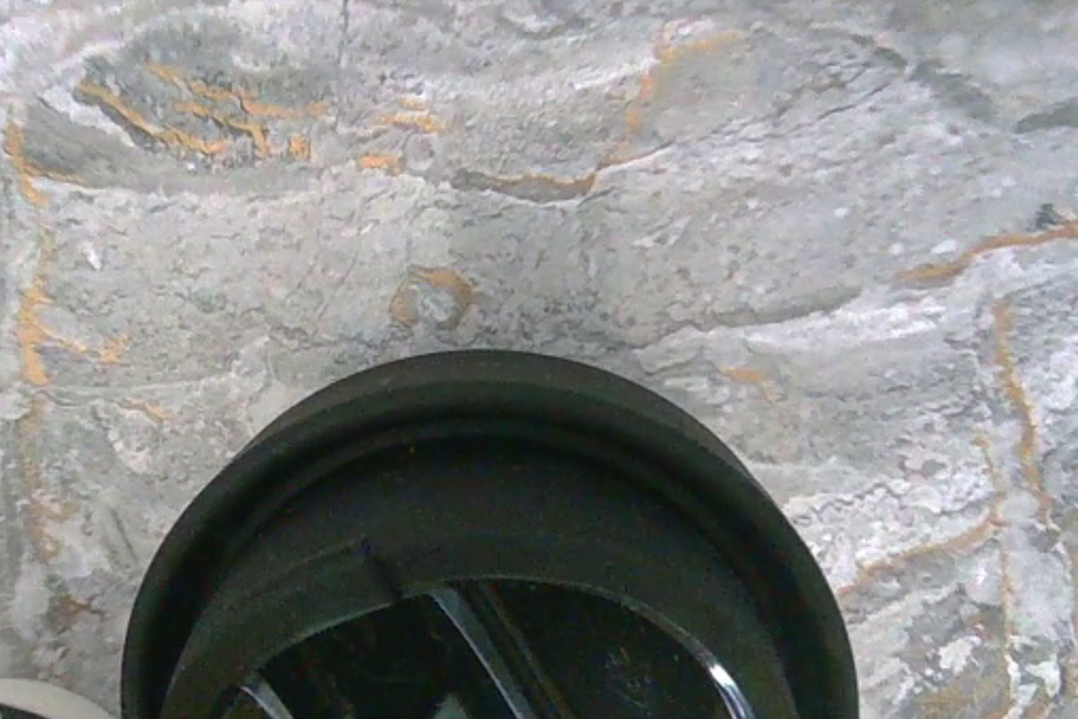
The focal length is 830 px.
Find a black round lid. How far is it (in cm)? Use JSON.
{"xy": [487, 649], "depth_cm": 8.1}
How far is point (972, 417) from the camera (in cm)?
14.5
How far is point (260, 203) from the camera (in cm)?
14.3
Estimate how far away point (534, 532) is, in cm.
7.5
